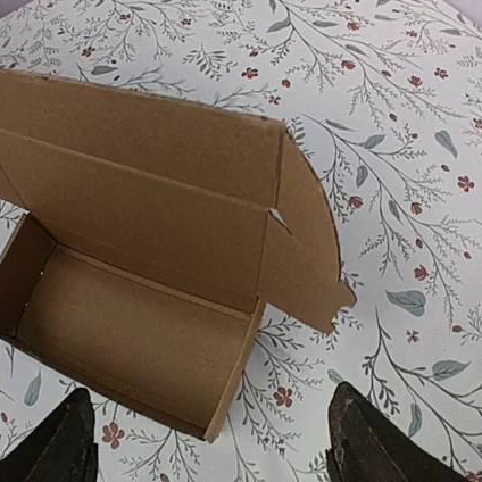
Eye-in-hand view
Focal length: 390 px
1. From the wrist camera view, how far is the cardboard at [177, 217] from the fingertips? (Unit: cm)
10.0 cm
